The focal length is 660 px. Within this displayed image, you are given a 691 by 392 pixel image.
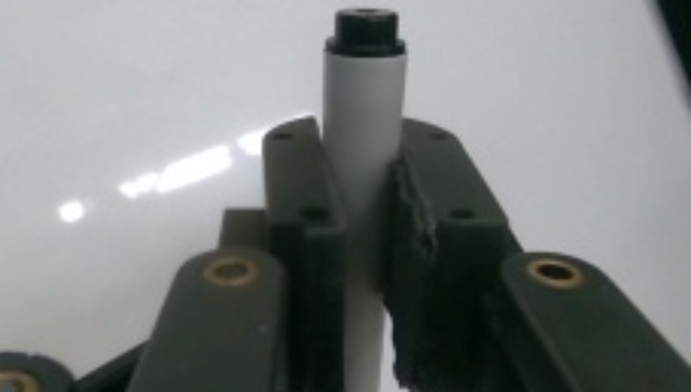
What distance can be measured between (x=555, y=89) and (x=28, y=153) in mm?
219

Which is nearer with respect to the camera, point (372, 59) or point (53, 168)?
point (372, 59)

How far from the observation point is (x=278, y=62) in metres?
0.223

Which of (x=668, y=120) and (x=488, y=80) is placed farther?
(x=668, y=120)

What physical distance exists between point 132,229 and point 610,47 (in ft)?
0.808

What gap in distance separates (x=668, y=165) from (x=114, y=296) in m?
0.275

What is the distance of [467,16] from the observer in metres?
0.274

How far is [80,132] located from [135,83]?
0.90 inches

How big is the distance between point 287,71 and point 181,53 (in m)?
0.037

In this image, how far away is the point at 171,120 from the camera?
200mm

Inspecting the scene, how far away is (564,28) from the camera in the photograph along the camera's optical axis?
30.8 cm

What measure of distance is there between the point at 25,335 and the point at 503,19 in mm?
222

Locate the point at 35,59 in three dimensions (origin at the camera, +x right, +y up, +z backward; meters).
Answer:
(-0.086, 0.038, -0.181)

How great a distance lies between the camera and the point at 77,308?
0.173 m

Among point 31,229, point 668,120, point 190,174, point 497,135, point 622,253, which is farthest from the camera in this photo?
point 668,120

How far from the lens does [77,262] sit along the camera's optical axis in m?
0.177

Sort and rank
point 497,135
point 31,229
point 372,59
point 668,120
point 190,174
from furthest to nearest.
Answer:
1. point 668,120
2. point 497,135
3. point 190,174
4. point 31,229
5. point 372,59

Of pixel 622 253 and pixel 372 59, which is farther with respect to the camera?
pixel 622 253

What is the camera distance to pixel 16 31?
0.588 feet

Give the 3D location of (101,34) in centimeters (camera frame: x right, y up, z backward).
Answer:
(-7.1, 4.7, -19.2)

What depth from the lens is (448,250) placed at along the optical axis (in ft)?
0.277

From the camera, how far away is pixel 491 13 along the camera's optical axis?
0.930 feet

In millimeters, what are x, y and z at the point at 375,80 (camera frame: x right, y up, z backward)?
(4, 17, -98)
